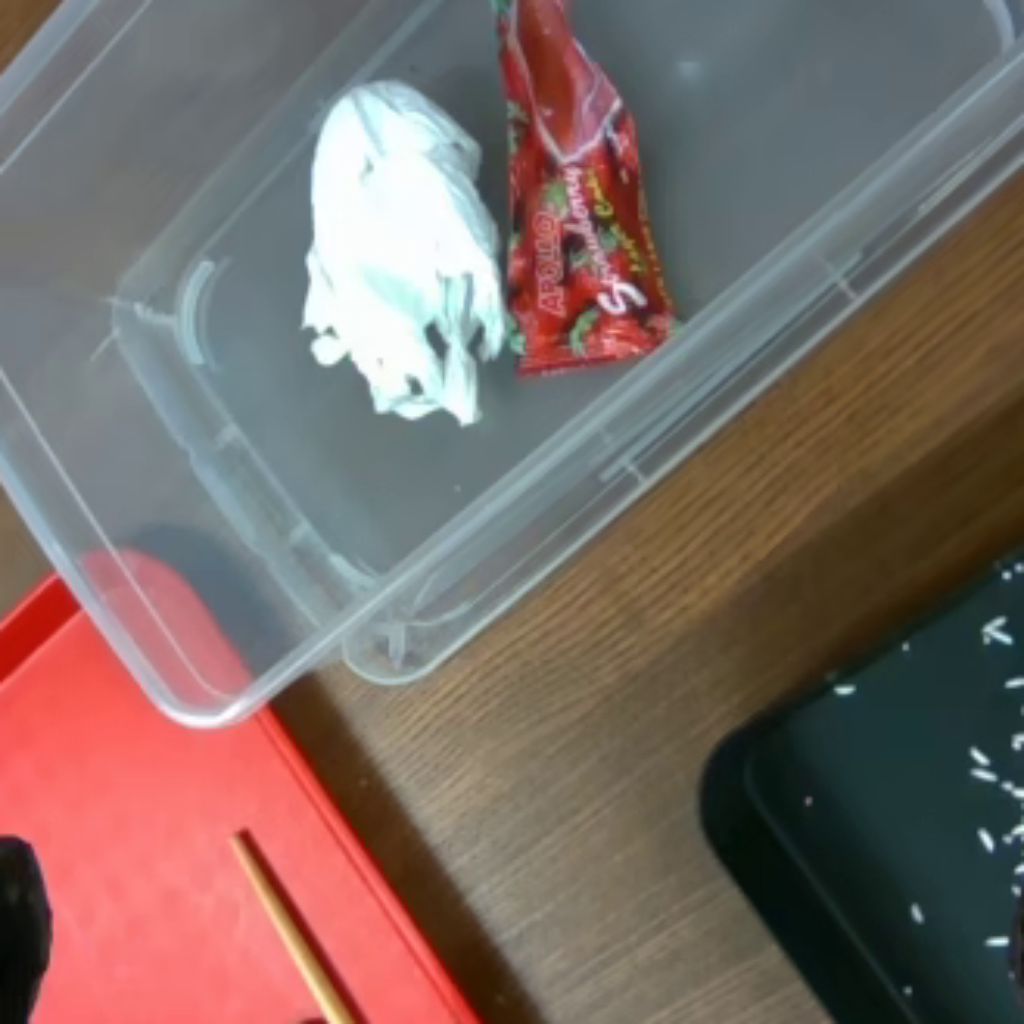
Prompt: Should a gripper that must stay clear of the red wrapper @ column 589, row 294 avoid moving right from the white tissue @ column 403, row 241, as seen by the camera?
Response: yes

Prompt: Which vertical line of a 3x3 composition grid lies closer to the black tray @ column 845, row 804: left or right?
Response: right

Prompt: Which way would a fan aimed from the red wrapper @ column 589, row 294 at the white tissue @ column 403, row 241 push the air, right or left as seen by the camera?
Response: left

